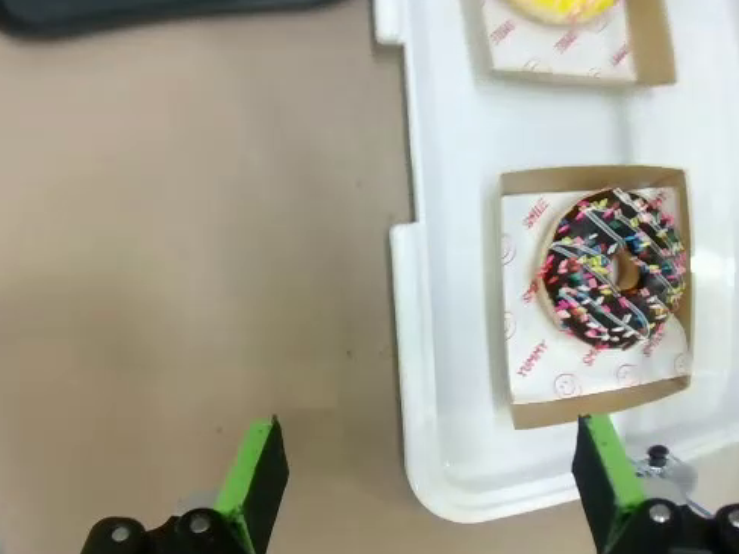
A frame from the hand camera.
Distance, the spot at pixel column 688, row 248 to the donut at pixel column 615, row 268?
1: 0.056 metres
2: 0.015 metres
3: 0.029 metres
1: 0.056 metres
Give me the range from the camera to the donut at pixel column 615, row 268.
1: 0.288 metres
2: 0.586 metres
1: 0.288 metres
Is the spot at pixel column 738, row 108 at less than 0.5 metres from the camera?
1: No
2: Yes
2: Yes
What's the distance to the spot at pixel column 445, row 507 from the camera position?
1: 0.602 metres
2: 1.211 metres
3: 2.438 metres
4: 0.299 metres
4: 0.299 metres
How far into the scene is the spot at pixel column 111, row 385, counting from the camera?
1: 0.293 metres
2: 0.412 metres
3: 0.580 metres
1: 0.293 metres
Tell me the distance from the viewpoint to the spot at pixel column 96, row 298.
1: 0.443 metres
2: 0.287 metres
2: 0.287 metres
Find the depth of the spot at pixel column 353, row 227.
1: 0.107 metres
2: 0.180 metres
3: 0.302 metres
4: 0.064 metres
3: 0.302 metres
